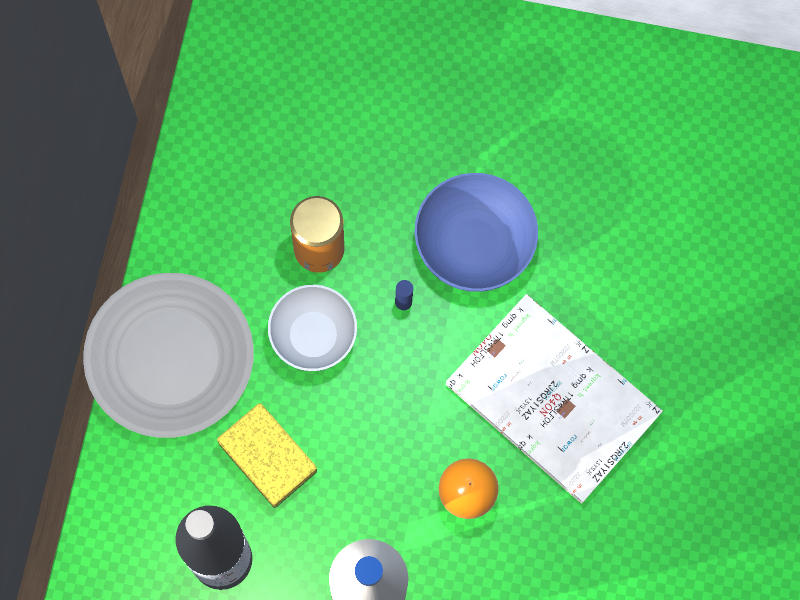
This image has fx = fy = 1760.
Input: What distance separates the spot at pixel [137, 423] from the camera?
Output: About 2.21 m from the camera.
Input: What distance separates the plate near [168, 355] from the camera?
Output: About 2.25 m from the camera.
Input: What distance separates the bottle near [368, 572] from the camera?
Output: About 1.87 m from the camera.
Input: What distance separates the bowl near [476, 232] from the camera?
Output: About 2.30 m from the camera.
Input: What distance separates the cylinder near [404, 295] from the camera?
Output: About 2.21 m from the camera.
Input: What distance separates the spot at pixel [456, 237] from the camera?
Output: About 2.30 m from the camera.
